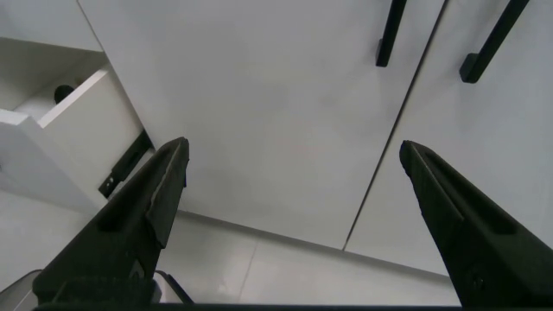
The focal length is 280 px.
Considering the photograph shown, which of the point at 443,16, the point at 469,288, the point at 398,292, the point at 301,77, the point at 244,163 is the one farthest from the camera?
the point at 398,292

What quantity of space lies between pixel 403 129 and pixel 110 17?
35.9cm

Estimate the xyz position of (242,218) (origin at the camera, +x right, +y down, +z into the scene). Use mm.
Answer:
(-69, 137, 604)

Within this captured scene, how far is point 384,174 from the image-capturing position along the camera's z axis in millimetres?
386

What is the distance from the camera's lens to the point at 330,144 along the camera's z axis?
37.3cm

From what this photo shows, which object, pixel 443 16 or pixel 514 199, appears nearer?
pixel 443 16

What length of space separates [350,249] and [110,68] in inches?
20.71

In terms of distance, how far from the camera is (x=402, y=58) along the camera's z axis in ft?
0.865

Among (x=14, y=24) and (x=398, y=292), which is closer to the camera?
(x=14, y=24)

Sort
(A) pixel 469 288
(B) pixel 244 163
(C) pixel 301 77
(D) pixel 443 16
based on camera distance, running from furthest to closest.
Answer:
(B) pixel 244 163
(C) pixel 301 77
(D) pixel 443 16
(A) pixel 469 288

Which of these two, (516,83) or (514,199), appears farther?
(514,199)

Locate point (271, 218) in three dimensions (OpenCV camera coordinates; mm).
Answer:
(-6, 129, 568)

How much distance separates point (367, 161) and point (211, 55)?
0.237 metres

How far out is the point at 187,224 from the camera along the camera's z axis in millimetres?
730

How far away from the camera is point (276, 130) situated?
0.382m

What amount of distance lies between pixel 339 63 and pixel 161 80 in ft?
0.767

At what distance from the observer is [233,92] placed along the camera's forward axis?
13.90 inches

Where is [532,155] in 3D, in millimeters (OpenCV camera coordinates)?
(275, 1, 297)

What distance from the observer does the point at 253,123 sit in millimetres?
385

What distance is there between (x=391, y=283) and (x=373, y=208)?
0.280m

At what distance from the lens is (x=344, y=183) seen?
423 millimetres

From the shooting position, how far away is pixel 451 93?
0.899 ft

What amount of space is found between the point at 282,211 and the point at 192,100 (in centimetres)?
26.6
